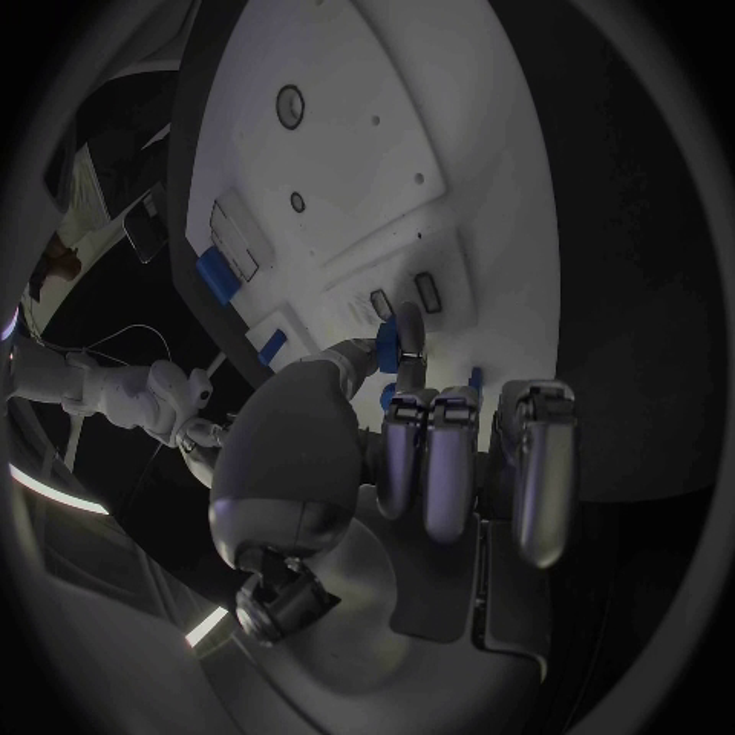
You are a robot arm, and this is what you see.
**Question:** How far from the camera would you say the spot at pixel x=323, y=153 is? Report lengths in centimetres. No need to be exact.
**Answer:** 9 centimetres

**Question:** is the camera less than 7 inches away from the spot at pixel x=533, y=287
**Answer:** yes

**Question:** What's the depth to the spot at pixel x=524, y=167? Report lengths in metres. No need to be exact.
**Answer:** 0.06 metres

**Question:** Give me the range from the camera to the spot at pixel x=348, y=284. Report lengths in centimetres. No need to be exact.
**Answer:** 15 centimetres

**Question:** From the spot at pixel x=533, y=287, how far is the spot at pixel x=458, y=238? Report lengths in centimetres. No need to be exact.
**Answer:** 5 centimetres

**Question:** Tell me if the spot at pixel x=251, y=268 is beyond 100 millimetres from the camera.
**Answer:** yes

